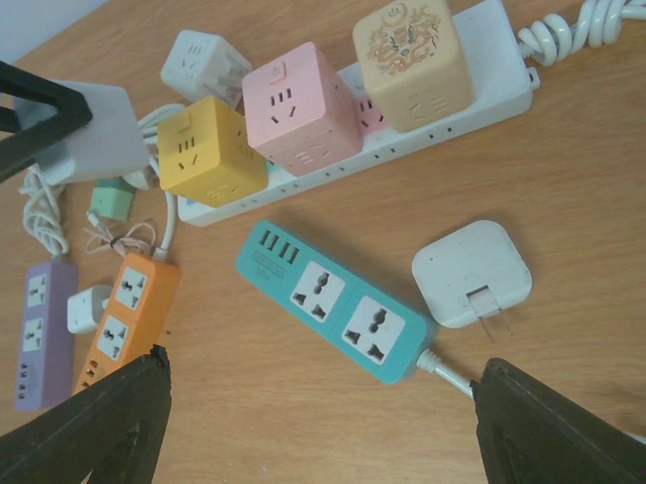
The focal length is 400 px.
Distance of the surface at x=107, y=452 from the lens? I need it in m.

0.070

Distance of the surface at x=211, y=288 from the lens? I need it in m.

0.369

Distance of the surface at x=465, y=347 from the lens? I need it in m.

0.259

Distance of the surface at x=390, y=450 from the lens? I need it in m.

0.267

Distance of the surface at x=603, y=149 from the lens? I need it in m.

0.246

